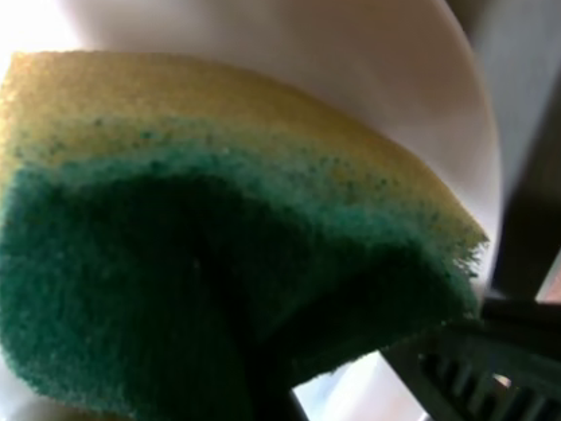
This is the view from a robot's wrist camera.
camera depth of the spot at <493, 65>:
4.2 inches.
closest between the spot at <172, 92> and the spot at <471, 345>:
The spot at <172, 92>.
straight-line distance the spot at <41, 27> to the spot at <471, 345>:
4.3 inches.
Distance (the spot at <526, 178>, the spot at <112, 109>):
4.8 inches.
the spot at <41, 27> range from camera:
2.4 inches.
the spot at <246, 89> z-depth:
3.0 inches.
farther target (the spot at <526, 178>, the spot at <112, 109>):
The spot at <526, 178>.
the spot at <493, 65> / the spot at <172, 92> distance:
3.1 inches.
